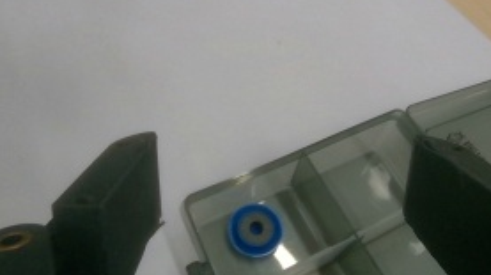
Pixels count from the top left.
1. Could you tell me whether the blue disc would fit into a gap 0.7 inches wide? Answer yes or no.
no
